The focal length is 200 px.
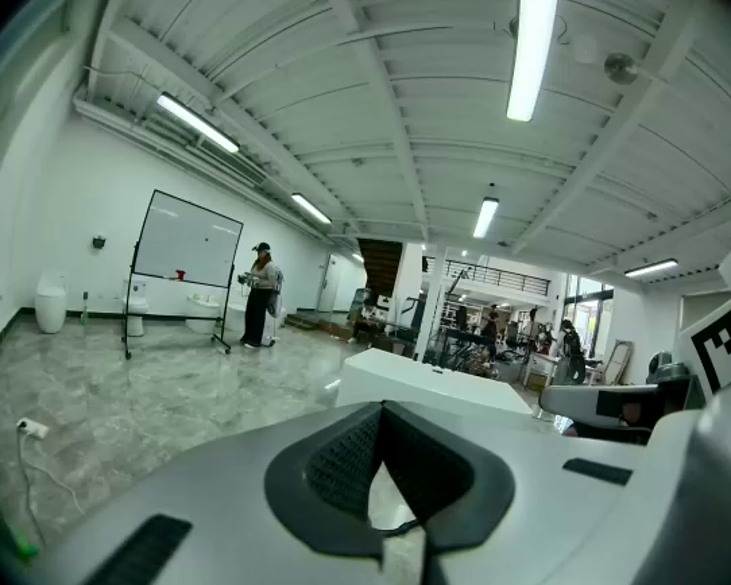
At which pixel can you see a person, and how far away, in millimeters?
(263,294), 3093 millimeters

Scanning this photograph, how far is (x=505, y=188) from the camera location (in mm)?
2331

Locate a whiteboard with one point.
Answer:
[188,248]

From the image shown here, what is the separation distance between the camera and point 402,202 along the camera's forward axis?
3.65 m

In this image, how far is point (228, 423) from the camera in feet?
3.97

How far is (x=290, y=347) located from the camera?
3.50 m

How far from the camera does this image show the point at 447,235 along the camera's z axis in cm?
457.6

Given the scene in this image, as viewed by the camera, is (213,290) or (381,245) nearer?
(213,290)

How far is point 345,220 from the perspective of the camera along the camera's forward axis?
466.3cm

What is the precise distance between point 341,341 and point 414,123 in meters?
4.38

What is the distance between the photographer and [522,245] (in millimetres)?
3374

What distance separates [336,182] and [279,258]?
2.54 m

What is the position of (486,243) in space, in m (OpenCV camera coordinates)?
(2.783, -1.180, 4.238)

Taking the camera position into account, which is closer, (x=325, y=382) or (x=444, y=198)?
(x=325, y=382)

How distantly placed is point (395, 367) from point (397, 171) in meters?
2.68

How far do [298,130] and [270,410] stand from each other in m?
3.17

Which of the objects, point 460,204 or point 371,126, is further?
point 460,204

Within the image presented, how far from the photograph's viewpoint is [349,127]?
2.07 metres

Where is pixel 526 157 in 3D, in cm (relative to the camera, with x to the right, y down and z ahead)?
(176.8, -156.6, 167.2)
